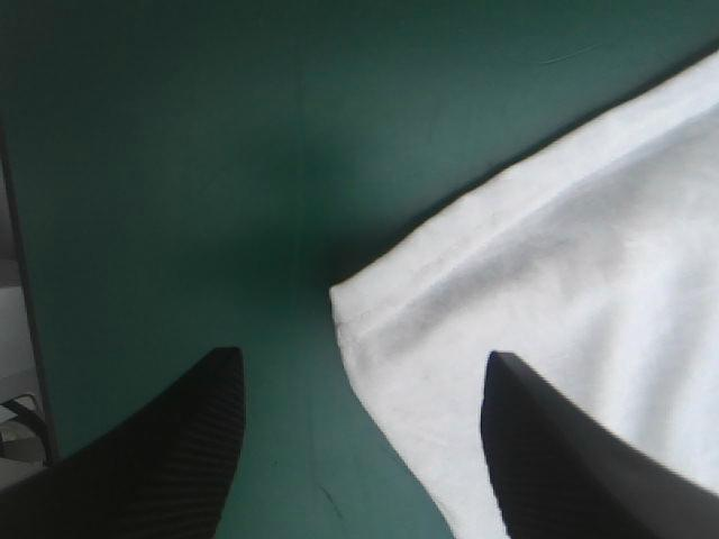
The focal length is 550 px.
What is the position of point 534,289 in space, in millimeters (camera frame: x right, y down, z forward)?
(58, 15, 183)

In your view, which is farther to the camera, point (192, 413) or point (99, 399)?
point (99, 399)

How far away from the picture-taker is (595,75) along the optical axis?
0.583 ft

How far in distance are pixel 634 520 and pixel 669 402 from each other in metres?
0.15

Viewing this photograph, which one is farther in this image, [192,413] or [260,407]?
[260,407]

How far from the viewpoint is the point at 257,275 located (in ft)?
0.59

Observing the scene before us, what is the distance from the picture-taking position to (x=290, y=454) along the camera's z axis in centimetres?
19.3

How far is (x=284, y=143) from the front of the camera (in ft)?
0.57

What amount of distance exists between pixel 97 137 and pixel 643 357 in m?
0.19

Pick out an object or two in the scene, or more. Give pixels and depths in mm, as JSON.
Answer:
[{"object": "shirt", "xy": [563, 281], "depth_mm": 183}]

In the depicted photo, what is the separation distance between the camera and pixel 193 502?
91 mm

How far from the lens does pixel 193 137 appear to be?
17.0 cm

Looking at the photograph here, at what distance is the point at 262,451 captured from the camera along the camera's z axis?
0.19m

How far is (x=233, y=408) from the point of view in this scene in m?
0.11

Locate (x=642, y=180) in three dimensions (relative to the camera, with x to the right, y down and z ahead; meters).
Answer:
(0.092, -0.020, 0.181)

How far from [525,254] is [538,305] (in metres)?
0.02

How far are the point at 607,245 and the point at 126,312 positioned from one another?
15.7cm
